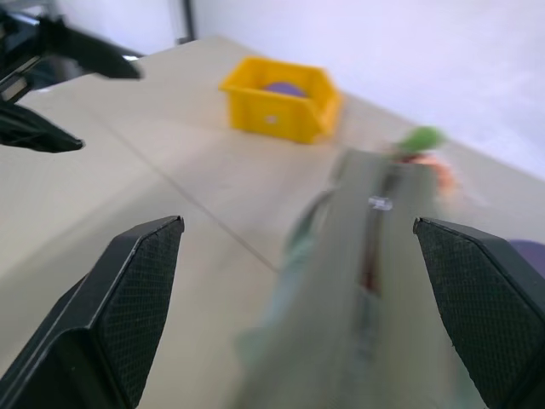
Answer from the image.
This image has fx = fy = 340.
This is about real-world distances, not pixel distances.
dist point (265, 76) to point (133, 378):
61.1 cm
depth difference (point (441, 245) farther than point (494, 342)):
2.3 cm
range point (513, 392) to point (162, 202):
44.4 cm
Distance (point (441, 245), point (494, 342)):
2.9 cm
distance from camera to point (265, 76):
61.5 cm
